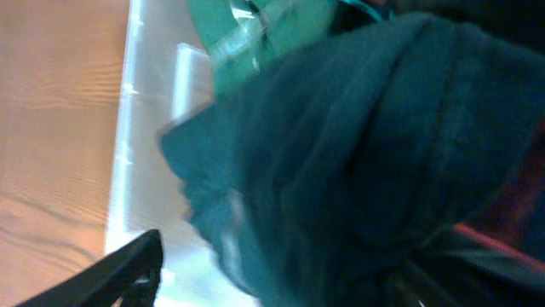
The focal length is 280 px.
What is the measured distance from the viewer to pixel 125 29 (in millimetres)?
410

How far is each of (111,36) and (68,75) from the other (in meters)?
0.12

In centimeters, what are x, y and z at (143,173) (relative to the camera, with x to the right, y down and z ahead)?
(-8.9, 1.5, 19.4)

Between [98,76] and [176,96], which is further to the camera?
[98,76]

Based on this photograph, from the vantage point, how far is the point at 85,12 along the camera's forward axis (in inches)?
18.18

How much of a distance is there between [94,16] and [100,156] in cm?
23.4

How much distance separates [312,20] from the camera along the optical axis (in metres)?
0.15

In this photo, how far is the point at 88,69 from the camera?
446 millimetres

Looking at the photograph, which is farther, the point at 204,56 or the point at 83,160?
the point at 83,160

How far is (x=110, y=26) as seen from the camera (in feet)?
1.41

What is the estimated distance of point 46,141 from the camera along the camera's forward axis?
48.8 cm

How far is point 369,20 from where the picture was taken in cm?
14.1

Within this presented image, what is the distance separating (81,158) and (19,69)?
0.30 m

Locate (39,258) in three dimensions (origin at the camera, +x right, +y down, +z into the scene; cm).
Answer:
(-39.6, 18.3, 47.0)

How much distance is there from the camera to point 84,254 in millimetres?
415

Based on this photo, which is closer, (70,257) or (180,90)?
(180,90)

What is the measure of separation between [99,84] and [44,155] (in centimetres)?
18.3
